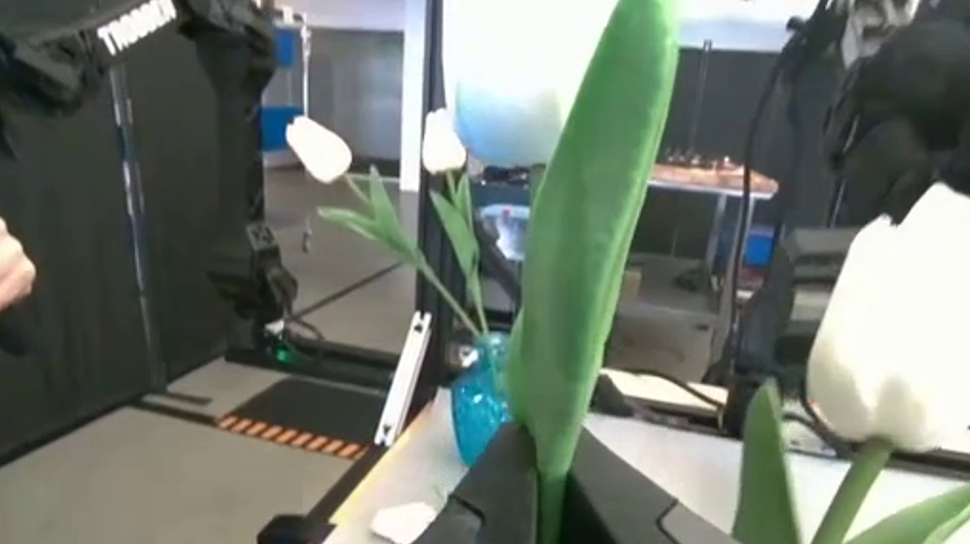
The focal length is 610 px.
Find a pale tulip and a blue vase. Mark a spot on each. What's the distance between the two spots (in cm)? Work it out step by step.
Pale tulip: pixel (322, 149), depth ≈ 43.3 cm
Blue vase: pixel (478, 398), depth ≈ 55.9 cm
Difference across the image ≈ 21.8 cm
Depth difference = 55.9 - 43.3 = 12.6 cm
Total distance = √(difference across the image² + depth difference²) = √(21.8² + 12.6²) = 25.2 cm
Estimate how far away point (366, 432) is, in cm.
221.0
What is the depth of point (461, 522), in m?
0.068
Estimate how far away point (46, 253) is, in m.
1.947
